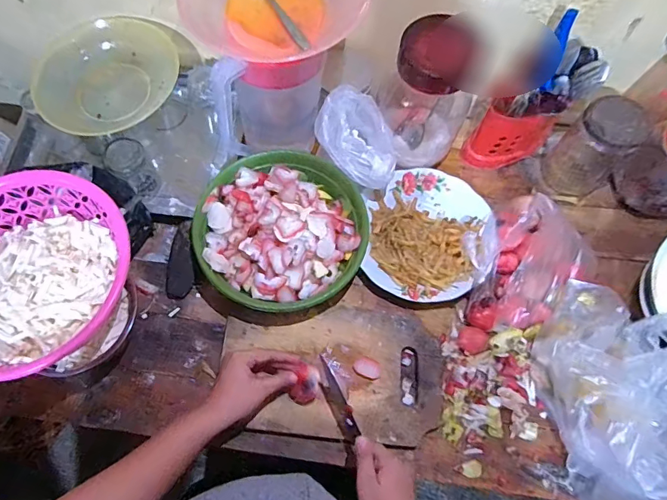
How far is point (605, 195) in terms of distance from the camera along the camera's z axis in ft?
2.583

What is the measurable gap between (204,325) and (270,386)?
16.3cm

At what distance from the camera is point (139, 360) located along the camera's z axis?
23.61 inches

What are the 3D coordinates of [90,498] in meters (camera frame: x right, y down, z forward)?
(-0.235, 0.241, 0.382)

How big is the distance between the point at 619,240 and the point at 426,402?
1.294 ft

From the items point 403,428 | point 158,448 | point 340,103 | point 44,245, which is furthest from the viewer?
point 340,103

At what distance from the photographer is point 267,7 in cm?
55.6

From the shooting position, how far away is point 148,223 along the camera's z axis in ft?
2.157

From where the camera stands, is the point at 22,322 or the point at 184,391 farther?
the point at 184,391

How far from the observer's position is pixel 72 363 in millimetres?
511

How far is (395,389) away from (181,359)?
0.991 feet

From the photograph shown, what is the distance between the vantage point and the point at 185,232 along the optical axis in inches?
25.38

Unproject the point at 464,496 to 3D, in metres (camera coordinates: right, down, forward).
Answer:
(0.367, 0.709, 1.278)

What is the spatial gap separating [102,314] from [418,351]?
413 millimetres

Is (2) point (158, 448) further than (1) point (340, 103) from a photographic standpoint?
No

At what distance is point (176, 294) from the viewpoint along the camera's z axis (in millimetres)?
638

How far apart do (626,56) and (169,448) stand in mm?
805

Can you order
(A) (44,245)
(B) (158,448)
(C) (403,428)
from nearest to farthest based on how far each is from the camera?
(B) (158,448) < (A) (44,245) < (C) (403,428)

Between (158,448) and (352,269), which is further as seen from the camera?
(352,269)

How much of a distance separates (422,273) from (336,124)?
0.245 meters

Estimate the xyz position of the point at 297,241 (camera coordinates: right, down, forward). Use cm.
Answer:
(-5.1, -1.0, 58.6)

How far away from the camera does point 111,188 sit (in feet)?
2.088

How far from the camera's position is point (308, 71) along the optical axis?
609 millimetres
